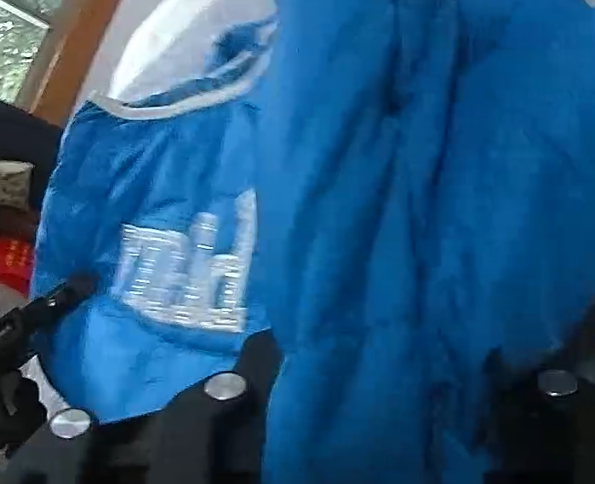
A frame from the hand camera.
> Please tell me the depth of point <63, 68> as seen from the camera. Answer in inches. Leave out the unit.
65.4
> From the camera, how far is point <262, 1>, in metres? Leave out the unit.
0.422
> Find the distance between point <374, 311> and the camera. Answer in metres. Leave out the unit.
0.086
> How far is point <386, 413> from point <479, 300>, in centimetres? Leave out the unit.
2.5
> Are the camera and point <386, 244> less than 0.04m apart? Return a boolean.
False
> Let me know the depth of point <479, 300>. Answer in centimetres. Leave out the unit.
8.6
